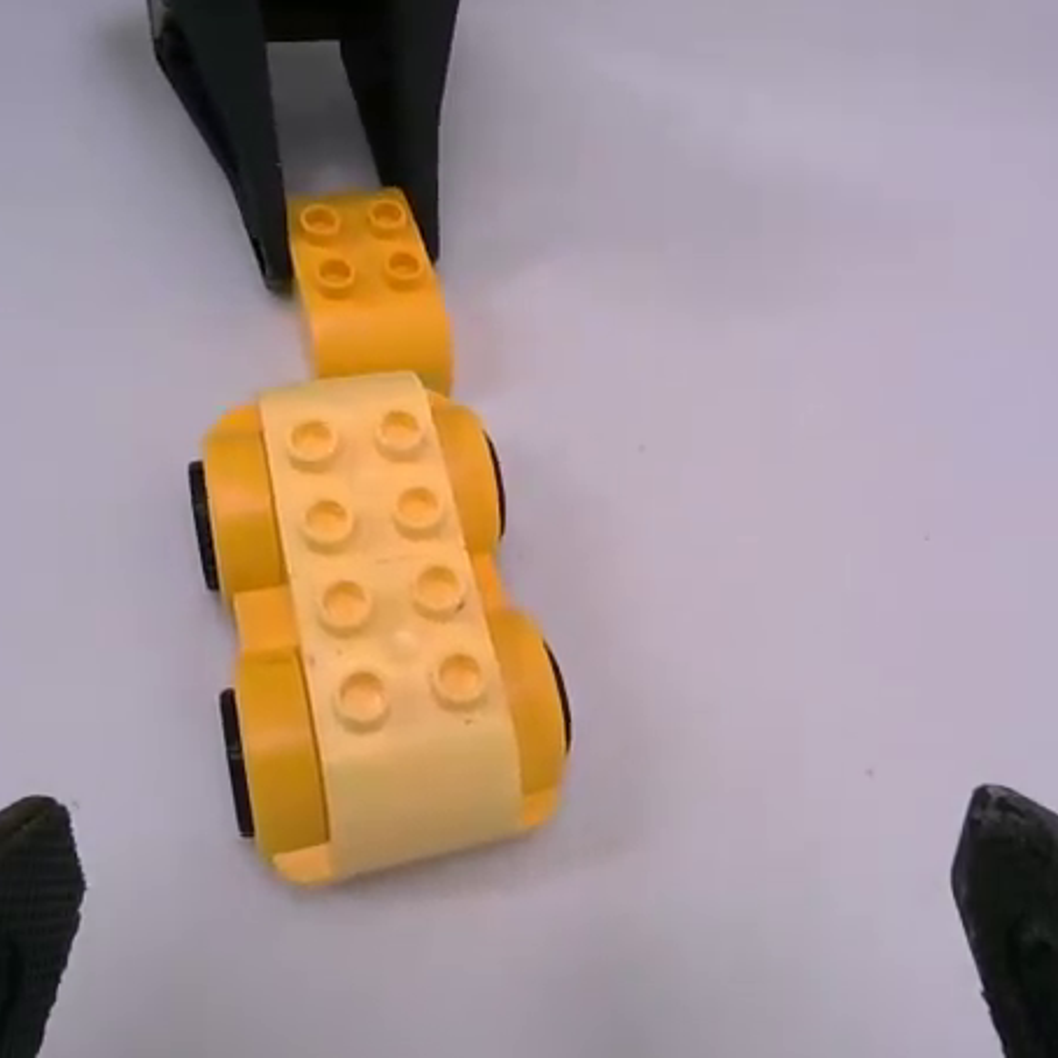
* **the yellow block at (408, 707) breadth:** 3cm
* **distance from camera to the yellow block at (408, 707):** 15cm
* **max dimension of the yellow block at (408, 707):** 9cm
